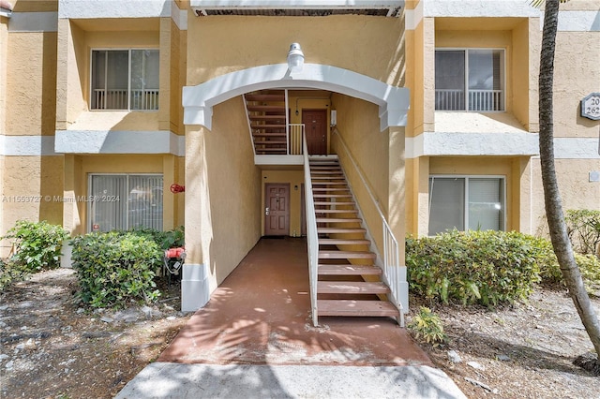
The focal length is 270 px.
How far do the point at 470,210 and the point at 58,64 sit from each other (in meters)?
10.2

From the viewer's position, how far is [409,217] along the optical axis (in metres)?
6.18

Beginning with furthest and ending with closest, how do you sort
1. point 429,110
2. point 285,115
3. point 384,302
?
1. point 285,115
2. point 429,110
3. point 384,302

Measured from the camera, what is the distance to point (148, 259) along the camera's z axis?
4340mm

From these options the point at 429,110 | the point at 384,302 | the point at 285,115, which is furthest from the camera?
the point at 285,115

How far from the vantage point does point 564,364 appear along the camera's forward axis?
3008mm

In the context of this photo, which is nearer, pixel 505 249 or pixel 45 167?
pixel 505 249

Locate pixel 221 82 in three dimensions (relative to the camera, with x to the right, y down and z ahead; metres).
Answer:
(-1.23, -1.84, 4.21)

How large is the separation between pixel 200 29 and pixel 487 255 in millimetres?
5850

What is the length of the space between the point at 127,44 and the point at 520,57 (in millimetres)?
9291

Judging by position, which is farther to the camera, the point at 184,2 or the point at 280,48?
the point at 184,2

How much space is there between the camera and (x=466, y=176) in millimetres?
6320

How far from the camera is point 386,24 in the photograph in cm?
427

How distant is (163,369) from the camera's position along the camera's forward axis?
275 centimetres

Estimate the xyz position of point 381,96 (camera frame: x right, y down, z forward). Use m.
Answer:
(1.28, -1.62, 4.21)

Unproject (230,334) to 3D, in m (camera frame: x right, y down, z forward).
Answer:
(-0.90, 1.74, 3.44)

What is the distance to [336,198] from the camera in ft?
22.5

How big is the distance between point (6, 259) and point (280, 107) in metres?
7.33

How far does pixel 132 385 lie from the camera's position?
253 cm

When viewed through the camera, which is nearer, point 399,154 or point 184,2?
point 399,154

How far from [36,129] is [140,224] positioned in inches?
140

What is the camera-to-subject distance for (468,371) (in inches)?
113

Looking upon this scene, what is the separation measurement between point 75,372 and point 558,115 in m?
10.0
